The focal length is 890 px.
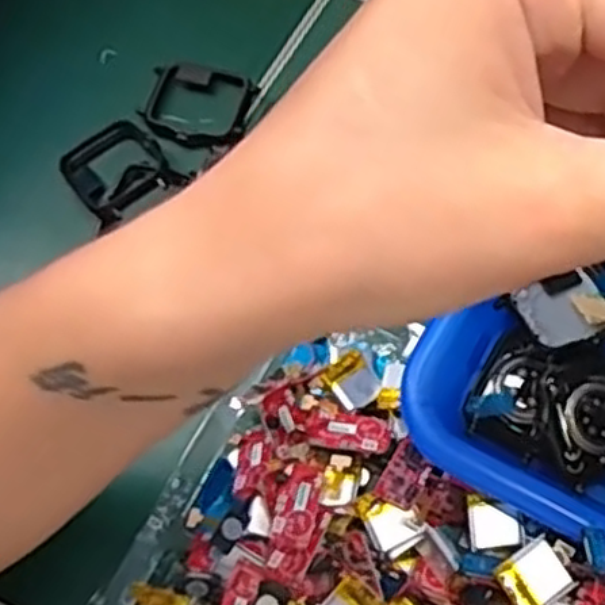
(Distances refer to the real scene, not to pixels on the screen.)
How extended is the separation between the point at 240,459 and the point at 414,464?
68 mm

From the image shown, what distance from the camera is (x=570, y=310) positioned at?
0.326m

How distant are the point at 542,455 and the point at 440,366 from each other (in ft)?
0.157

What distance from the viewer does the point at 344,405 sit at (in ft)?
1.087

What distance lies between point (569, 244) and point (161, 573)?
9.27 inches

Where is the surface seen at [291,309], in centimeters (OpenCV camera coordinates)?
(-0.1, 0.1, 15.7)

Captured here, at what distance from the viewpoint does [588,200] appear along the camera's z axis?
0.139 m

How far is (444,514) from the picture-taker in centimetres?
31.6

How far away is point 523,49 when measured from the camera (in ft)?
0.473

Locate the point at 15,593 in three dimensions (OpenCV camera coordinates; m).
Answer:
(-0.097, 0.101, 0.336)

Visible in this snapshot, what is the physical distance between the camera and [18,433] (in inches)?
8.59

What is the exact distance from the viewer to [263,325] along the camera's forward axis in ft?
0.533

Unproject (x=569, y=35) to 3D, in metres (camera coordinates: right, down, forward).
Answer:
(0.046, -0.046, 0.147)

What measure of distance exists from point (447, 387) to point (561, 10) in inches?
7.37

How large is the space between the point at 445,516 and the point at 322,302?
0.606 ft

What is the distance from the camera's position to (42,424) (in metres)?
0.214

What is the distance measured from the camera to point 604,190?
140 millimetres
